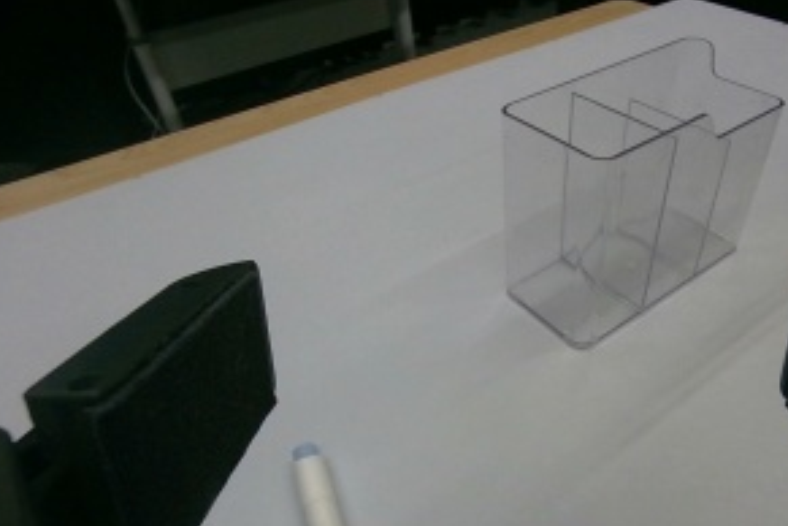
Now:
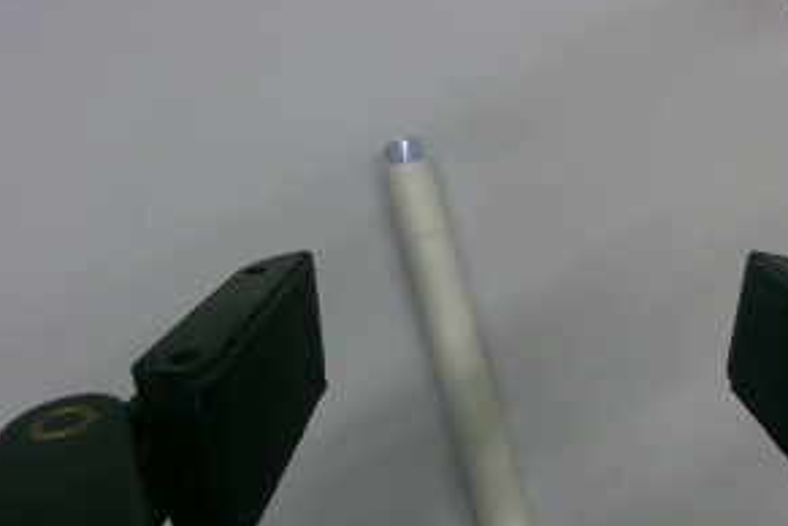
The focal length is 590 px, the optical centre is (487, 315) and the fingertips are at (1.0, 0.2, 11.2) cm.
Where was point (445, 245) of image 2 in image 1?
[330, 506]
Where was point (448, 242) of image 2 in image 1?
[333, 505]
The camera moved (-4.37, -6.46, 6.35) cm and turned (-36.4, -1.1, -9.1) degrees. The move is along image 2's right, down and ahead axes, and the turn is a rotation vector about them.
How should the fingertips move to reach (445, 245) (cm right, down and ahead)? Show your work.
In image 1: (330, 506)
Lens distortion: small
Corrected for the turn = (330, 506) rotated by (36.4, 1.1, 9.1) degrees = (342, 92)
Disparity in y = 92 - 245 = -153 px
Pixels from centre = 92 - 315 = -223 px
Depth = (focal length * move down - pixels from centre * move ahead) / disparity = (590 * (-6.46) - (-223) * 6.35) / (-153) = (-3811.4 - (-1416.05)) / (-153) = -2395.35 / (-153) = 15.7 cm
Right of the camera = (x - centre x) * depth / focal length = (445 - 487) * 15.7 / 590 = -1.1 cm
Down from the camera = (y - centre y) * depth / focal length = (245 - 315) * 15.7 / 590 = -1.9 cm
From the fingertips = (right, down, depth) - fingertips = (-1.1, -1.9, 15.7) - (1.0, 0.2, 11.2) = (-2.1, -2.1, 4.5) cm
Between the fingers? no
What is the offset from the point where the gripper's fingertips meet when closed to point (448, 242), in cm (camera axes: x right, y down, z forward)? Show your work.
In image 1: (333, 505)
Lens distortion: small
Corrected for the turn = (333, 505) rotated by (36.4, 1.1, 9.1) degrees = (345, 92)
Disparity in y = 92 - 242 = -150 px
Pixels from centre = 92 - 315 = -223 px
Depth = (focal length * move down - pixels from centre * move ahead) / disparity = (590 * (-6.46) - (-223) * 6.35) / (-150) = (-3811.4 - (-1416.05)) / (-150) = -2395.35 / (-150) = 16.0 cm
Right of the camera = (x - centre x) * depth / focal length = (448 - 487) * 16.0 / 590 = -1.1 cm
Down from the camera = (y - centre y) * depth / focal length = (242 - 315) * 16.0 / 590 = -2.0 cm
From the fingertips = (right, down, depth) - fingertips = (-1.1, -2.0, 16.0) - (1.0, 0.2, 11.2) = (-2.1, -2.2, 4.8) cm
Between the fingers? no
